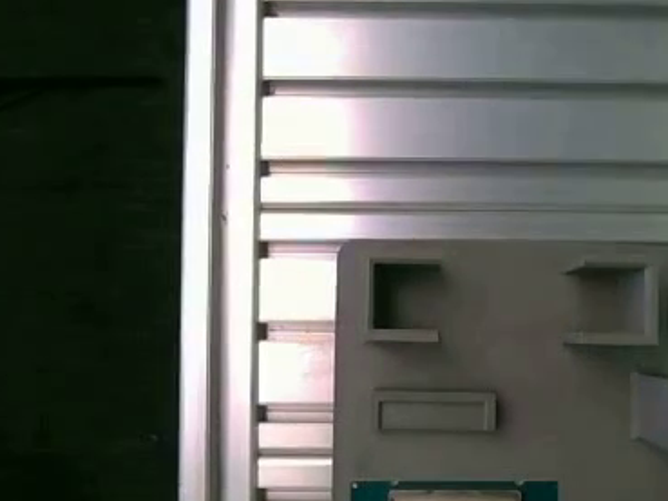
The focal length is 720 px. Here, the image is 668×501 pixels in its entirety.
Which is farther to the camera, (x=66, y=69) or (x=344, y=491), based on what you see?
(x=66, y=69)

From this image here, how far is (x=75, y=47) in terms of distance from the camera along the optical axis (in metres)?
1.261

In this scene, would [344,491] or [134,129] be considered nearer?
[344,491]

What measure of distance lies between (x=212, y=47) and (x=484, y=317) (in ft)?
0.612

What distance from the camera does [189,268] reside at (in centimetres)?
35.7

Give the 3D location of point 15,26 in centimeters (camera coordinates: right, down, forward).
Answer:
(-52.8, -37.3, 127.7)

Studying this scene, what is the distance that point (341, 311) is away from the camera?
345 mm

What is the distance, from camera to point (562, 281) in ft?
1.096

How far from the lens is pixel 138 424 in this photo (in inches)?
46.66

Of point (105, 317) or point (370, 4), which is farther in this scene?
point (105, 317)

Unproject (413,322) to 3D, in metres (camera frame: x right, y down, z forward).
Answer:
(0.038, 0.035, 0.340)

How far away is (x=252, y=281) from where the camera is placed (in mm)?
355

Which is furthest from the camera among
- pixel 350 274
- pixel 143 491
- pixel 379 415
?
pixel 143 491

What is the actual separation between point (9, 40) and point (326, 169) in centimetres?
110.5

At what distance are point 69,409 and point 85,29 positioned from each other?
629 mm

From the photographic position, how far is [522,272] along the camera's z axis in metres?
0.337

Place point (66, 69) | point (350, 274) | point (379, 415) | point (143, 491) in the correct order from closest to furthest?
1. point (379, 415)
2. point (350, 274)
3. point (143, 491)
4. point (66, 69)

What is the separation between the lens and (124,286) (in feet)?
3.978

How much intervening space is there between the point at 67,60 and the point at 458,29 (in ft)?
3.455

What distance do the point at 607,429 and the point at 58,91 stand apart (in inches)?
45.38

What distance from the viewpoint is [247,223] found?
0.358 metres

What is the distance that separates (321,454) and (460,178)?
15.1 cm

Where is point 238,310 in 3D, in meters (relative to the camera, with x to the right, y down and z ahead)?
(-0.046, 0.029, 0.355)
